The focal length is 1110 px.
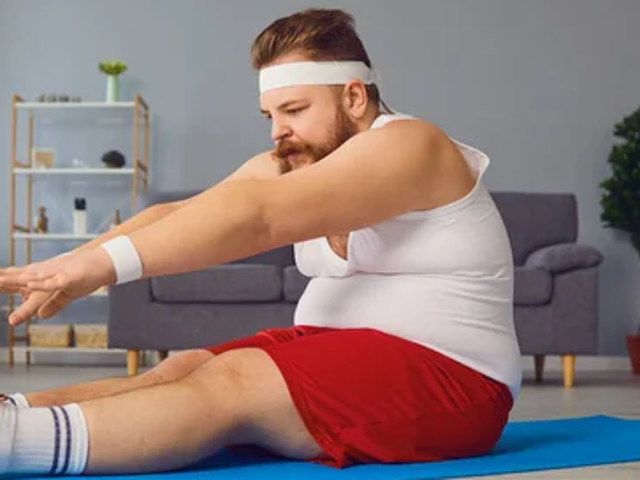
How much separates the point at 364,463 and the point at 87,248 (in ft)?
1.99

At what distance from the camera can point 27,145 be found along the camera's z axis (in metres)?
6.55

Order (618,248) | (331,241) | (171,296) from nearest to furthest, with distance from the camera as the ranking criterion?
(331,241) → (171,296) → (618,248)

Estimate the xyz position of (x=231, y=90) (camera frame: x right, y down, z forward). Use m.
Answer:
(-0.53, -0.90, 6.63)

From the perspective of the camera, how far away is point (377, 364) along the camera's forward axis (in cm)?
173

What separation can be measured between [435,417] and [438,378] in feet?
0.22

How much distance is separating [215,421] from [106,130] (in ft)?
17.0

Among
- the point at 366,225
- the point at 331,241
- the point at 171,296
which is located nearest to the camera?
the point at 366,225

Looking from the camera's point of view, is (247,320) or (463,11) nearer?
(247,320)

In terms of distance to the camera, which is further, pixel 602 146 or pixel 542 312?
pixel 602 146

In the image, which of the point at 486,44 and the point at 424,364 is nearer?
the point at 424,364

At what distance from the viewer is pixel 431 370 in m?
1.77

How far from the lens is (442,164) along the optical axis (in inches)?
68.7

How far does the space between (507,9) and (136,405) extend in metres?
5.56

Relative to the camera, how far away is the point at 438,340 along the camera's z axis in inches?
70.9

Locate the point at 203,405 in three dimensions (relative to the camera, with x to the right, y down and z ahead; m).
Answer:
(-0.17, 0.24, 1.60)

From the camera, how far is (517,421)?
2.88 m

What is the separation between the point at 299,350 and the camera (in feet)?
5.58

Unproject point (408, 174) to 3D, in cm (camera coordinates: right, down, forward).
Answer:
(13, -10, 167)

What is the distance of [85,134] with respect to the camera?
21.6ft

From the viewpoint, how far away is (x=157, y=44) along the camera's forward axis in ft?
21.7

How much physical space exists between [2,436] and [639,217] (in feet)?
17.0

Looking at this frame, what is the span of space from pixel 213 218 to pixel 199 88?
523 centimetres
